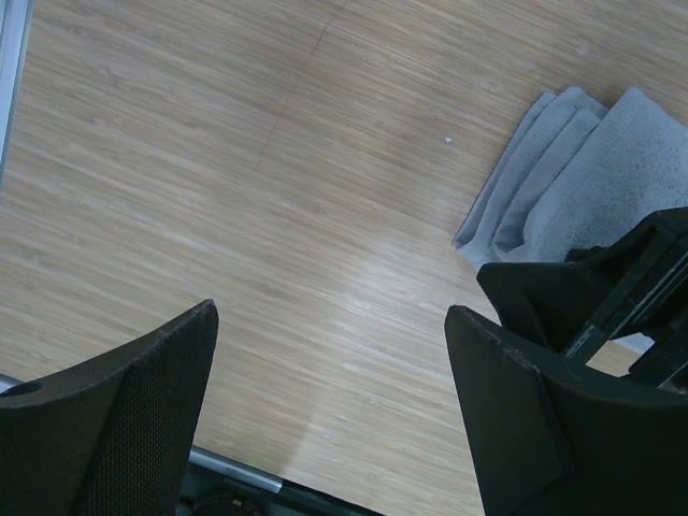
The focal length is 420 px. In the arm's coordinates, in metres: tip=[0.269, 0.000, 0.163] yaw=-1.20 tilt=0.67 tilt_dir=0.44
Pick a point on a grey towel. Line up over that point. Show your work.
Grey towel: pixel (584, 171)
Going straight down, the gripper lands at: (348, 240)
Error right in the image ≈ 0.152 m
Error up in the image ≈ 0.049 m
Image right, in the arm's axes = (cos(yaw), sin(yaw)) = (cos(-1.20), sin(-1.20)) = (0.362, -0.932)
Image up, in the arm's axes = (-sin(yaw), cos(yaw)) = (0.932, 0.362)
Move = error right × image right + error up × image up = 0.152 × (0.362, -0.932) + 0.049 × (0.932, 0.362) = (0.101, -0.124) m
New position = tip + move = (0.269, 0.000) + (0.101, -0.124) = (0.370, -0.124) m
Length of the move = √(0.101² + (-0.124)²) = 0.160 m
Lined up before the move (within 0.02 m)? 0.160 ≥ 0.02, so no
